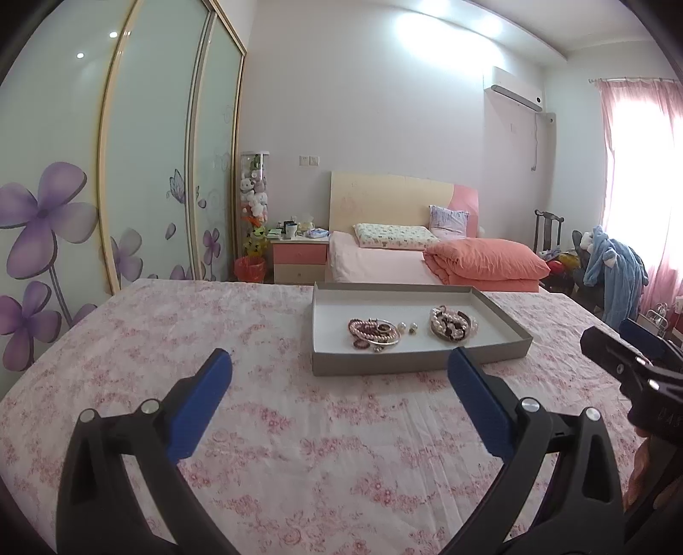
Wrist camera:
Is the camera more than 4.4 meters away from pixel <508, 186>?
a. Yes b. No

b.

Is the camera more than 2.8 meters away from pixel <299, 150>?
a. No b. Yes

a.

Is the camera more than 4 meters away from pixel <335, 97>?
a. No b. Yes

a.

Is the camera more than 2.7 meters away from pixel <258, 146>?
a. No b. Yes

a.

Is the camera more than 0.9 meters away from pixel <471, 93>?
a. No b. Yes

b.

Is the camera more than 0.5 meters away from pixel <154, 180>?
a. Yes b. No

a.

